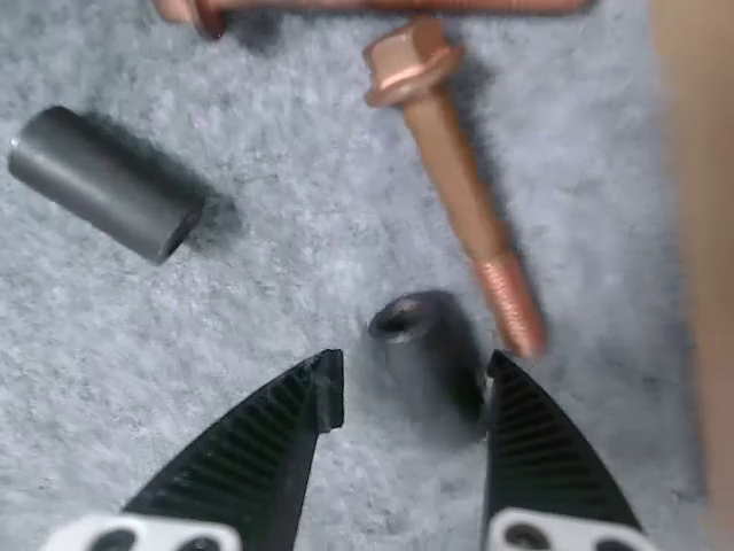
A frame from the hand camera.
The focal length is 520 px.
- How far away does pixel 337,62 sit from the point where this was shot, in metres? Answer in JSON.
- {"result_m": 0.102}
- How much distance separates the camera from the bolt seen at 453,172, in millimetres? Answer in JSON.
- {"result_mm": 100}
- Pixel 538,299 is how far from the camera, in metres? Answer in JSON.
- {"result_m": 0.122}
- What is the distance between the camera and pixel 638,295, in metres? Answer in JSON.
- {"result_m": 0.120}
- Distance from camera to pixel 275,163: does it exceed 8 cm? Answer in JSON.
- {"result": true}
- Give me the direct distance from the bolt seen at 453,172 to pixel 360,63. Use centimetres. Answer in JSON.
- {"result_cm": 2.8}
